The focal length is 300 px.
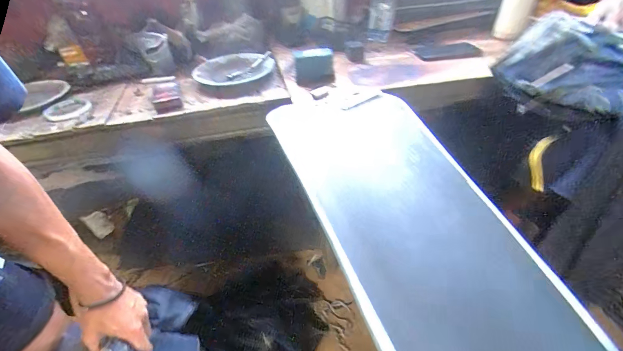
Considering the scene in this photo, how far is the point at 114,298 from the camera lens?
0.455m

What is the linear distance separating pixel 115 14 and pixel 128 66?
0.697 feet

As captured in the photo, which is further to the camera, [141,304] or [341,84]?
[341,84]

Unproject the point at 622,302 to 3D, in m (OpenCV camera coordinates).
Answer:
(1.073, 0.438, 1.022)

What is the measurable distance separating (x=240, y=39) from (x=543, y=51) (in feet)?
2.304

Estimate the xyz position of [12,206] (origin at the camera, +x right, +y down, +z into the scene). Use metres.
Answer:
(-0.373, 0.039, 0.369)

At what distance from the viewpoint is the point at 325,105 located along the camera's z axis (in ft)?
2.008

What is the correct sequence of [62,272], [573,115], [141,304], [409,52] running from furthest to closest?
[409,52] > [573,115] > [141,304] > [62,272]

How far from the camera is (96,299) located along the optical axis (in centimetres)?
44.1

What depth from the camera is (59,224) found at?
0.413 meters

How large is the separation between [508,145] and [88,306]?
2.862 feet

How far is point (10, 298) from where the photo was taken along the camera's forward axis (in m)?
0.434

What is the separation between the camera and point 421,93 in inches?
31.97

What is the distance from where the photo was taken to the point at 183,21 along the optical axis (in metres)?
0.880

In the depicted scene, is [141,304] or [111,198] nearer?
[141,304]

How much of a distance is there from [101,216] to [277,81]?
1137mm

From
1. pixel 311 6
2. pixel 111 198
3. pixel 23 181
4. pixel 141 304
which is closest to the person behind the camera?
pixel 23 181

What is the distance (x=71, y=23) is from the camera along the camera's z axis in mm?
768

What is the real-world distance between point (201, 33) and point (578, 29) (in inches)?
33.33

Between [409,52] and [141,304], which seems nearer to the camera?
[141,304]

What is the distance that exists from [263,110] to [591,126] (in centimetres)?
62.1

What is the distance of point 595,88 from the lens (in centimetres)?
51.3

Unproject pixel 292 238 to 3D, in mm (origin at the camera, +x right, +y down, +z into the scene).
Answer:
(-84, 273, 1285)
